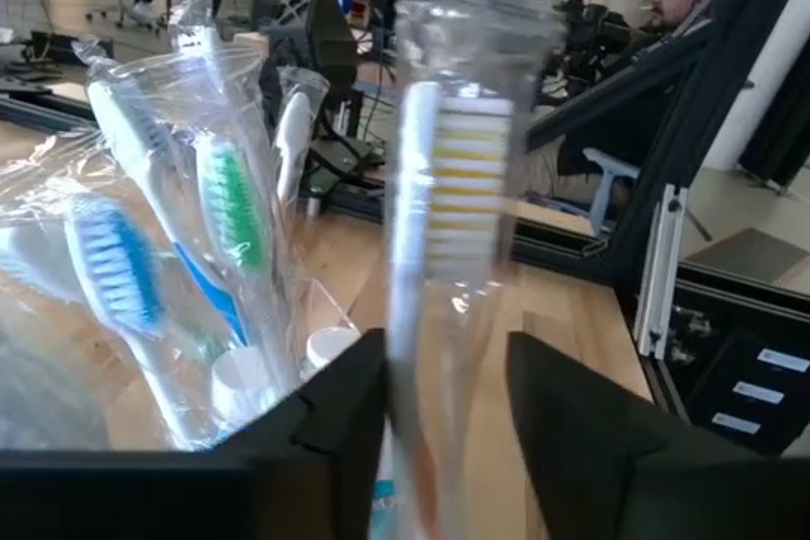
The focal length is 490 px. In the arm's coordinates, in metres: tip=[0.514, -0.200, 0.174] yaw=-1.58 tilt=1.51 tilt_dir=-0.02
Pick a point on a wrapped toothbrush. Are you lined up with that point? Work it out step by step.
Wrapped toothbrush: at (442, 223)
Where the gripper would land, going straight down: (445, 357)
Offset right in the picture ≈ -0.011 m
Offset up in the picture ≈ -0.004 m
Picture right, in the arm's axes = (cos(yaw), sin(yaw)) = (cos(-1.58), sin(-1.58)) = (-0.009, -1.000)
Picture up, in the arm's axes = (-sin(yaw), cos(yaw)) = (1.000, -0.009)
Move = offset right × picture right + offset up × picture up = -0.011 × (-0.009, -1.000) + (-0.004) × (1.000, -0.009) = (-0.004, 0.011) m
Goal = tip + move = (0.514, -0.200) + (-0.004, 0.011) = (0.510, -0.189) m
Distance to move = √((-0.004)² + 0.011²) = 0.012 m
Lined up (within 0.02 m)? 0.012 < 0.02, so yes
